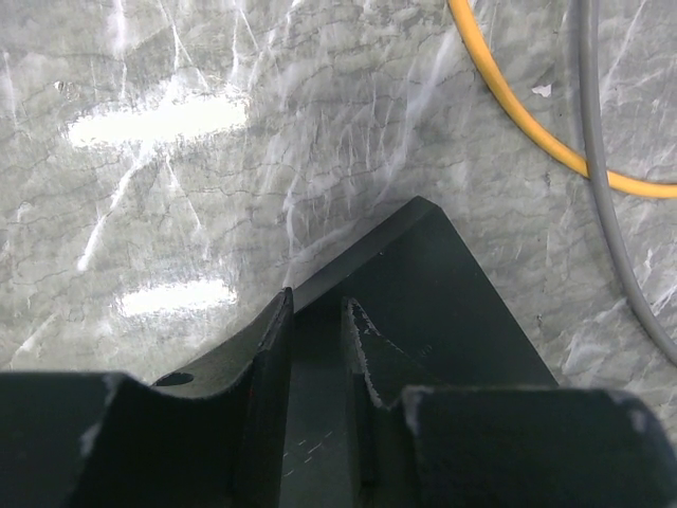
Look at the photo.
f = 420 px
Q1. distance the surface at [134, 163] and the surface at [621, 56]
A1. Roughly 19.3 cm

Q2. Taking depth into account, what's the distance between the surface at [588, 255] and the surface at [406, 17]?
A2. Roughly 13.0 cm

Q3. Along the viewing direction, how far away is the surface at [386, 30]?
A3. Roughly 15.0 cm

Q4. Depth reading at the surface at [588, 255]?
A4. Roughly 18.7 cm

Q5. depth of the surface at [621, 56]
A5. Roughly 16.2 cm

